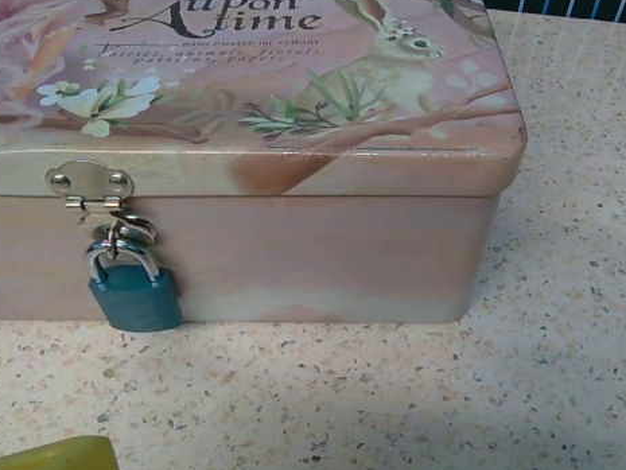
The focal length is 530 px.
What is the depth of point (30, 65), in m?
0.165
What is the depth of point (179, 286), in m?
0.185
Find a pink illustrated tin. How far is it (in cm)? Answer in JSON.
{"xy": [284, 112], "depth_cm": 15.1}
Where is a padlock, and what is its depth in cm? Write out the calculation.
Position in the image: (135, 295)
Opposite edges: (91, 292), (172, 278)
Size in pixels = sqrt((172 - 91)^2 + (292 - 278)^2) = 82 px
True size: about 2.7 cm
Distance from the camera = focal length * true size / size in pixels = 530 * 2.7 / 82 = 17.5 cm
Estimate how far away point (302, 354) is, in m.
0.198
